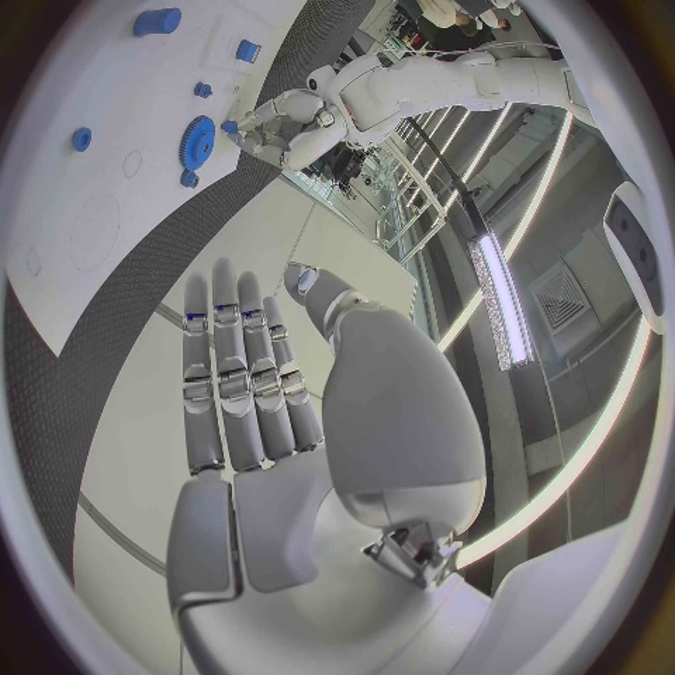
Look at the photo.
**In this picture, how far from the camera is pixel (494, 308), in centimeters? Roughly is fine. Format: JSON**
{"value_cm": 46}

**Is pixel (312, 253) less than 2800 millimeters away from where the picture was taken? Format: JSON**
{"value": true}

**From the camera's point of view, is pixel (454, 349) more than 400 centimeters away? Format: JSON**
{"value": false}

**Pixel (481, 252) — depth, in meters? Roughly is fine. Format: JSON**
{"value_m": 0.50}

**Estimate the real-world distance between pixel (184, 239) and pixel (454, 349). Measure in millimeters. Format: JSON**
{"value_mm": 2676}

